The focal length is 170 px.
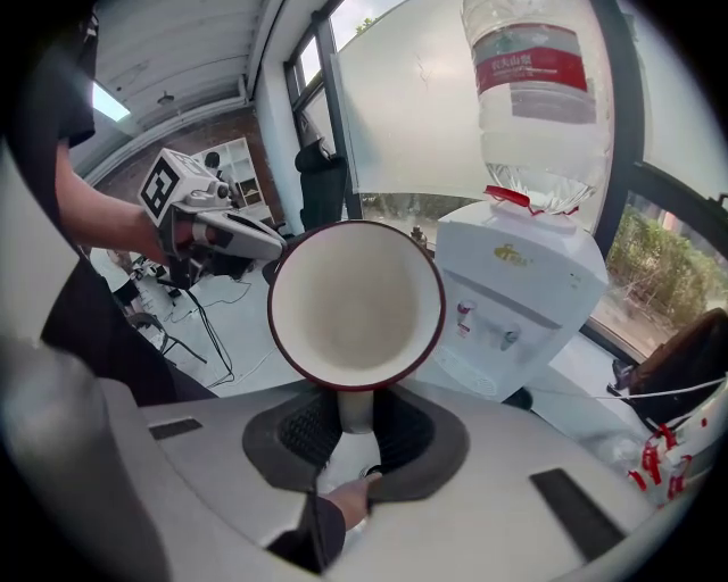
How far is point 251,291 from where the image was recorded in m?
1.841

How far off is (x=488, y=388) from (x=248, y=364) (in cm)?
141.0

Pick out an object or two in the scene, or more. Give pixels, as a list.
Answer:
- water dispenser (519,297)

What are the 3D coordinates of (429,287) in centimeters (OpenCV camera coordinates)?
(3.4, -0.1, 8.6)

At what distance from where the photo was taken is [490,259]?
0.249 m

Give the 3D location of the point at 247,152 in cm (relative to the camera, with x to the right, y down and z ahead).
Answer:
(-195.7, -231.2, 210.5)

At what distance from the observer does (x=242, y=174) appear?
2228 millimetres

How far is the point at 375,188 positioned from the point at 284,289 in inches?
59.00

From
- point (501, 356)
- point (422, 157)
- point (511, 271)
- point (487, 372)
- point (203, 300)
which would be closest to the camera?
point (511, 271)

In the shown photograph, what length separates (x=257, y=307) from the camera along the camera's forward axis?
1.586 meters

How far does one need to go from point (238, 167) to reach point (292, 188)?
1308 mm

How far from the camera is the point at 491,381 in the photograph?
1.232 feet

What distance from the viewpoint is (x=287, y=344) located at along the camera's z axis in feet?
0.250

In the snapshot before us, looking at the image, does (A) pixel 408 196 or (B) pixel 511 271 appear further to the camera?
(A) pixel 408 196

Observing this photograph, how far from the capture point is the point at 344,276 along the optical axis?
0.315 ft

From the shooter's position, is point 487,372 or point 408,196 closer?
point 487,372

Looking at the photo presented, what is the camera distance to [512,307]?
258 mm

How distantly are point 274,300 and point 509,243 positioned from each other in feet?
1.005
